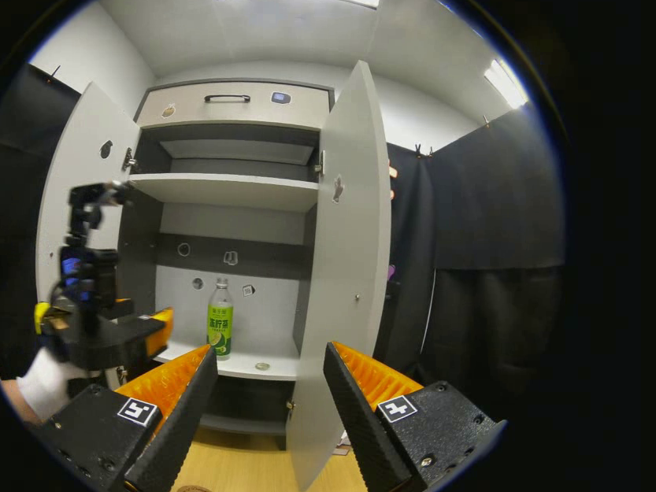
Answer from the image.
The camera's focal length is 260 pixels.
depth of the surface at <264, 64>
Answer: 115.7 cm
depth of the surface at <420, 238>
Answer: 120.1 cm
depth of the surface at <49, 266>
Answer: 21.8 cm
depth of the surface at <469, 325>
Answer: 98.0 cm
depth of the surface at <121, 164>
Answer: 40.1 cm
